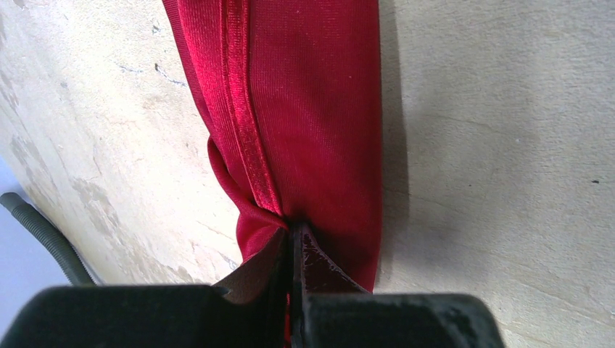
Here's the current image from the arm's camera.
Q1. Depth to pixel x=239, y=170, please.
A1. 141 mm.

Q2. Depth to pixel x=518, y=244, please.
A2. 106 mm.

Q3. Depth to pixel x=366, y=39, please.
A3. 99 mm.

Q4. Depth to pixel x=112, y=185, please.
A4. 269 mm.

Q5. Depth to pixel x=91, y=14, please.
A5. 176 mm.

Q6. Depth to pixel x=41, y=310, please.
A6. 32 mm.

